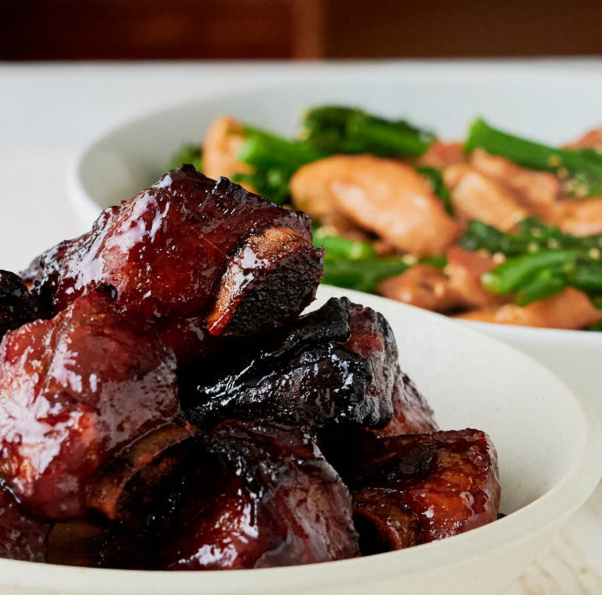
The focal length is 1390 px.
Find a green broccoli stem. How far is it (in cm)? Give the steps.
Pixel: (363, 133)
Edge pixels: (303, 124), (431, 142)
Apparent span = √((431 − 303)² + (142 − 124)²) = 129 px
True span ≈ 4.8 cm
Distance from the camera = focal length × true span / apparent span = 1390 × 4.8 / 129 = 51.7 cm
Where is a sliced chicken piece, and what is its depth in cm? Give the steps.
Pixel: (376, 201)
Edge pixels: (299, 170), (458, 231)
Apparent span = √((458 − 299)² + (231 − 170)²) = 170 px
True span ≈ 5.5 cm
Distance from the camera = focal length × true span / apparent span = 1390 × 5.5 / 170 = 45.0 cm
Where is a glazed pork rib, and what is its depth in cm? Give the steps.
Pixel: (190, 258)
Edge pixels: (38, 258), (321, 258)
Apparent span = 321 − 38 = 283 px
True span ≈ 5.4 cm
Distance from the camera = focal length × true span / apparent span = 1390 × 5.4 / 283 = 26.5 cm
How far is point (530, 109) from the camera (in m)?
0.57
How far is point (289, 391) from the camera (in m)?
0.26
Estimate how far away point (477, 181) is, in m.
0.47
